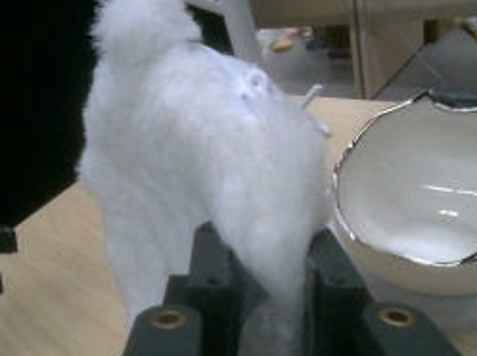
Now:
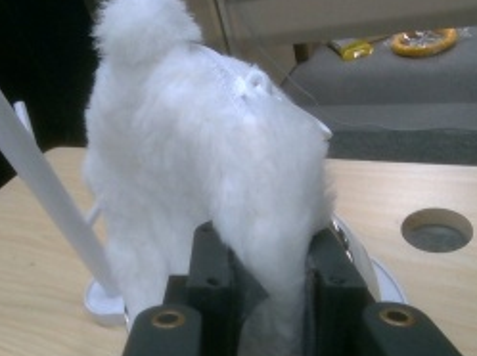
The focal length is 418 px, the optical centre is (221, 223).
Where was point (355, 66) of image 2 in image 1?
out of view
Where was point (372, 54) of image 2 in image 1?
out of view
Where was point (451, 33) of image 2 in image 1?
out of view
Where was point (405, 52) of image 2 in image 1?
out of view
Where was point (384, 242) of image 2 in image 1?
out of view
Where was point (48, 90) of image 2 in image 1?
hidden
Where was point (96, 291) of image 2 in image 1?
hidden
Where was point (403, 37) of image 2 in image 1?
out of view
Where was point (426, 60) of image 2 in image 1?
out of view
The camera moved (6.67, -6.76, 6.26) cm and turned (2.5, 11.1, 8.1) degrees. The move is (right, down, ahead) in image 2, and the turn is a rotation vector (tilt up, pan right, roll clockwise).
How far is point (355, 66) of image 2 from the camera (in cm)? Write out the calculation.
In image 1: out of view, so can't triangulate
Depth: about 202.1 cm
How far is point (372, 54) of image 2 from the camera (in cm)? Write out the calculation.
In image 1: out of view, so can't triangulate
Depth: about 206.2 cm
